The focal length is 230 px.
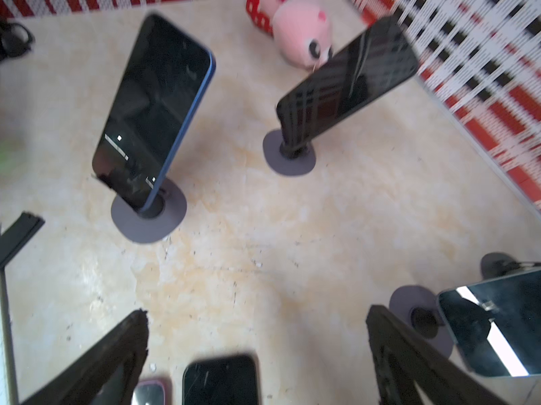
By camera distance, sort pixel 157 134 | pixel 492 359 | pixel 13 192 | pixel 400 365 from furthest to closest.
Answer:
pixel 13 192, pixel 492 359, pixel 157 134, pixel 400 365

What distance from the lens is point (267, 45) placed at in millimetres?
438

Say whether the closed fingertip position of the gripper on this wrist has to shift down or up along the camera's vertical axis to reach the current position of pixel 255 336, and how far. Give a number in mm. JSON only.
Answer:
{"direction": "down", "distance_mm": 90}

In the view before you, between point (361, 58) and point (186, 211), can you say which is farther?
point (186, 211)

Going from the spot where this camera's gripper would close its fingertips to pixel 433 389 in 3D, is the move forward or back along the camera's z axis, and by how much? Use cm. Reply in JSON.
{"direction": "back", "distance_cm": 3.0}

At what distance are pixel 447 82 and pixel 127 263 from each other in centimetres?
67.3

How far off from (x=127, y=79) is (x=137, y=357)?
19.8cm

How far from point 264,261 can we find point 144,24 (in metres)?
0.249

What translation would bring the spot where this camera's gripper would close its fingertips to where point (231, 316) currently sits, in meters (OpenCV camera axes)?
(-0.038, 0.071, 0.158)

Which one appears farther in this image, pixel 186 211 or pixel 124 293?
pixel 186 211

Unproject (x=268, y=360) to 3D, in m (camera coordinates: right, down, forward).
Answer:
(-0.002, 0.159, 0.246)

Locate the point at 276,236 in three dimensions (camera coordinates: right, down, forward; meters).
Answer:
(0.007, 0.042, 0.299)

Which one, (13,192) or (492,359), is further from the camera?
(13,192)

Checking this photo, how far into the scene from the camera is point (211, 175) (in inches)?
12.27

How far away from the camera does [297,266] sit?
0.290 m

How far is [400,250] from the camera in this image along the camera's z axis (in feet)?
1.082

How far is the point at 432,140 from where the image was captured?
16.89 inches

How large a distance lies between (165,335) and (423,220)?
1.238ft

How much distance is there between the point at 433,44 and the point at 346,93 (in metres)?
0.424

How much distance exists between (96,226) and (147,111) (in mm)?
157

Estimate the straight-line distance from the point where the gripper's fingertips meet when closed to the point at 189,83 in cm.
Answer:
16.8

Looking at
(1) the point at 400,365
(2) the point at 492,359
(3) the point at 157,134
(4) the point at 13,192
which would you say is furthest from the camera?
(4) the point at 13,192

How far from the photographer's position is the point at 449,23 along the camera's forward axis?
46.4 cm

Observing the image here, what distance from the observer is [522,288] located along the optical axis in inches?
8.50

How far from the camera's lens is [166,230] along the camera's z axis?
27.1 centimetres

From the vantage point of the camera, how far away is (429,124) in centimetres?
44.5

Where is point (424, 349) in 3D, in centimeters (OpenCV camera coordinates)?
(4.6, 4.1, 7.2)
